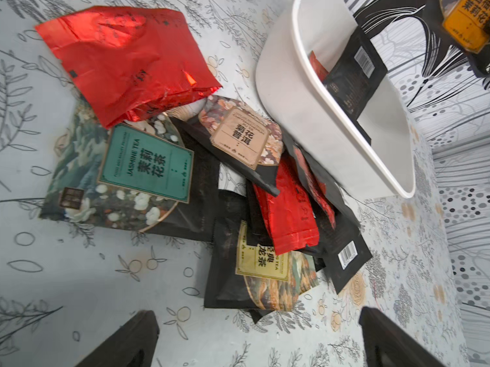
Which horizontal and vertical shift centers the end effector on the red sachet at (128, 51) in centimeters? Left 7.2 centimeters, up 10.0 centimeters.
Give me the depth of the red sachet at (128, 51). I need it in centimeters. Approximately 12.6 centimeters.
